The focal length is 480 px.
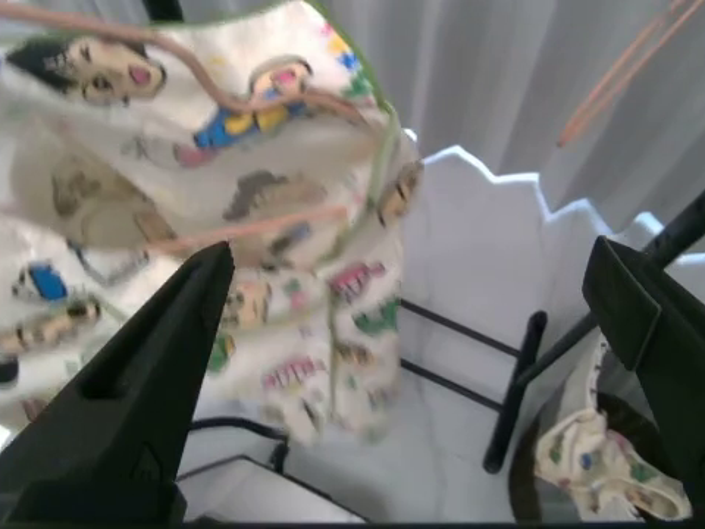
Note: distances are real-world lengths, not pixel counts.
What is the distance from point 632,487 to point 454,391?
599mm

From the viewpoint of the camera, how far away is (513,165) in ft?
4.486

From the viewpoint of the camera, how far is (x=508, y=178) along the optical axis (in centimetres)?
140.4

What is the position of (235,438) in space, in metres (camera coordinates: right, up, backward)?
(-0.259, -0.386, -1.064)

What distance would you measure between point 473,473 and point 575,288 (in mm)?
559

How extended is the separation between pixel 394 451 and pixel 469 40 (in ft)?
3.202

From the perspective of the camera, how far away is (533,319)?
1.195 metres

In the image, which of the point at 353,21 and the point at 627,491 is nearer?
the point at 627,491

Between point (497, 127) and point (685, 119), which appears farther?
point (497, 127)

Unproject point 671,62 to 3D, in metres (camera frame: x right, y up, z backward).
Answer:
(0.657, 0.416, -0.941)

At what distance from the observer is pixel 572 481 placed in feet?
1.961

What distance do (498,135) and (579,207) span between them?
322 mm

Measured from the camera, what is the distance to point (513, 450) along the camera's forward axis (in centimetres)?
103.6

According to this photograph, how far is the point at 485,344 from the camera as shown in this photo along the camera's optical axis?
116.7 cm

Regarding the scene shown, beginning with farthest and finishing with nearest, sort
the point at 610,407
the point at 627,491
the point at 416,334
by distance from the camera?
the point at 416,334, the point at 610,407, the point at 627,491

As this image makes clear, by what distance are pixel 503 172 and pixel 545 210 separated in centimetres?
16.8

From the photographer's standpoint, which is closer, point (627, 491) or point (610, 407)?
point (627, 491)

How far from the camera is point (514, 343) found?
1.181 metres

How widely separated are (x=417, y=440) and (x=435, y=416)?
67 mm

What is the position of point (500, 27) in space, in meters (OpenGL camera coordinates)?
(0.336, 0.541, -1.065)

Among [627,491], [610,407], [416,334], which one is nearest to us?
[627,491]

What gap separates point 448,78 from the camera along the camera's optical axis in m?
1.238

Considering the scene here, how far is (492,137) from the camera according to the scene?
1.327 meters
